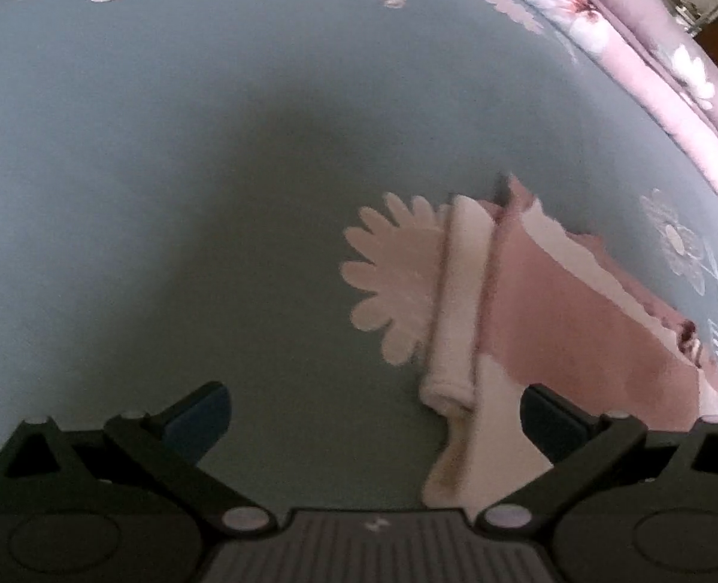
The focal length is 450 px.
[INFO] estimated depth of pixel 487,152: 37.9 cm
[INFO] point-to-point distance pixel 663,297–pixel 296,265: 44.1 cm
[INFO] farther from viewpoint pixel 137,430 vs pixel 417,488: pixel 417,488
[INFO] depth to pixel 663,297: 44.6 cm
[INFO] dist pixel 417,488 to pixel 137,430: 18.6 cm
